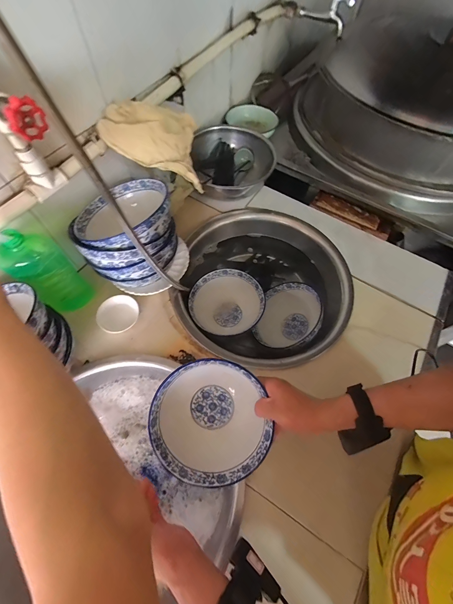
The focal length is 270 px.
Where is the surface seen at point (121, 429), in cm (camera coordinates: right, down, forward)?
(-22.9, 27.8, 58.0)

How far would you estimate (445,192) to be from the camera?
85.7 cm

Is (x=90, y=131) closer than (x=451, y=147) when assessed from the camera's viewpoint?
Yes

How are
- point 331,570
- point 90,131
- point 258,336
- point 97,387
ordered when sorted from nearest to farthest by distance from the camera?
point 331,570 → point 90,131 → point 97,387 → point 258,336

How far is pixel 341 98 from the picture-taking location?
34.91 inches

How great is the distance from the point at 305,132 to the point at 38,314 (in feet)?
3.475

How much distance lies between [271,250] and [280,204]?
0.144 metres

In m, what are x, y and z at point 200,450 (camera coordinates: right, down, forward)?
(-0.053, 0.301, 0.538)

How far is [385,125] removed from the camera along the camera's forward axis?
2.696 ft

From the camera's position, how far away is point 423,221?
31.98 inches

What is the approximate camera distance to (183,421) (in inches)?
21.55

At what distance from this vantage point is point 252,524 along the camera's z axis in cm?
47.2

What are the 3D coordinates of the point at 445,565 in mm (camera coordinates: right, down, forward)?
(174, 210, 212)

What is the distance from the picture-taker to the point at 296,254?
84.7 cm

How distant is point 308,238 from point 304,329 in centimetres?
28.0

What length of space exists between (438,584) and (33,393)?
0.342 metres

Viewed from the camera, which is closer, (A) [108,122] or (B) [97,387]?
(A) [108,122]

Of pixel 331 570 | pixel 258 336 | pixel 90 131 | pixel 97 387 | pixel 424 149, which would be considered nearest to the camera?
pixel 331 570

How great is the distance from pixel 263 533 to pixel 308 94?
1.545 m

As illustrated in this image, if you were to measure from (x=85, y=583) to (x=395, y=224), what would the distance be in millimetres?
1051

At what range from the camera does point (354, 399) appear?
38.9cm

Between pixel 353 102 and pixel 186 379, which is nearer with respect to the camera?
pixel 186 379

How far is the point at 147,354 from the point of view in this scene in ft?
1.944
